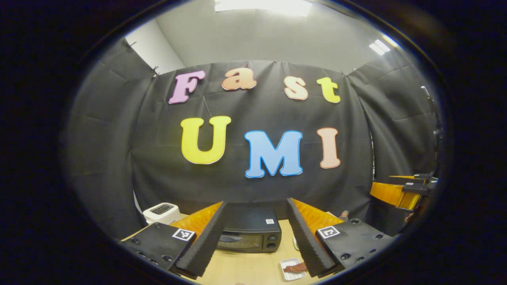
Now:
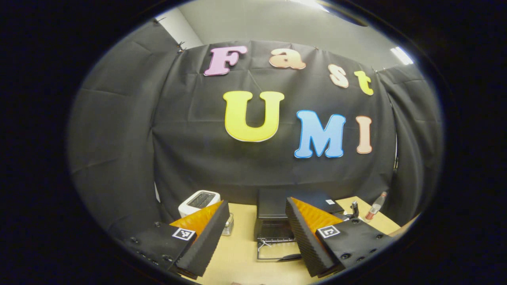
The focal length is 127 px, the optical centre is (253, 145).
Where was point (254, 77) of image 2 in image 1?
[207, 102]
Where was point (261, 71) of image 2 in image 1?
[213, 95]
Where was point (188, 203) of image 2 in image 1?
[151, 210]
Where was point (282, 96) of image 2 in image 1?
[229, 120]
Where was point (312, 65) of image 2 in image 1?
[266, 81]
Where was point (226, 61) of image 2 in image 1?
[186, 89]
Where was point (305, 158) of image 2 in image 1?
[258, 177]
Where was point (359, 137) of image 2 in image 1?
[321, 151]
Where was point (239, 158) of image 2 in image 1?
[195, 178]
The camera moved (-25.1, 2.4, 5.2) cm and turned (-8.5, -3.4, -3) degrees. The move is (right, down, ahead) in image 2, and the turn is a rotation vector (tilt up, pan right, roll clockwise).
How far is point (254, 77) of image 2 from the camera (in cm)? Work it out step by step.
In image 1: (207, 102)
Lens distortion: too large to triangulate
Depth ≈ 68.1 cm
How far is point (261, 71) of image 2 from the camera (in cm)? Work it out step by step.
In image 1: (213, 95)
Lens distortion: too large to triangulate
Depth ≈ 67.7 cm
